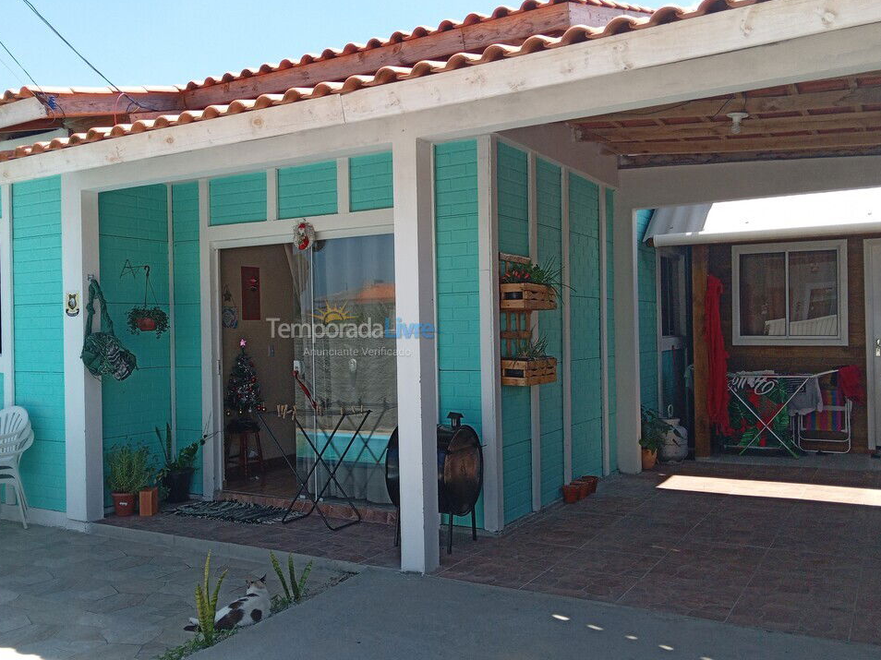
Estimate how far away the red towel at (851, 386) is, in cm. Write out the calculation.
Edges: (853, 365), (853, 402)
True size ≈ 37.3 cm
Size in the image = 402 - 365 = 37 px
Focal length ≈ 850 px
Depth = focal length × true size / size in the image = 850 × 37.3 / 37 = 856.9 cm
